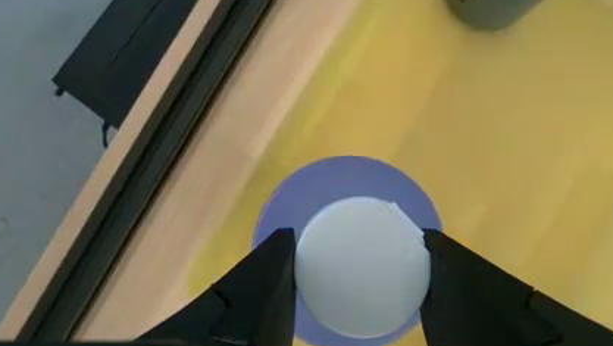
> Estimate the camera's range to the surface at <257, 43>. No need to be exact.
0.26 m
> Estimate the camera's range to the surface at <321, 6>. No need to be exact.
0.26 m
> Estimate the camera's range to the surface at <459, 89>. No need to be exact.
0.26 m
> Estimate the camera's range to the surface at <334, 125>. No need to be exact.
0.26 m
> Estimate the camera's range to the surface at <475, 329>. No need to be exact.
0.07 m
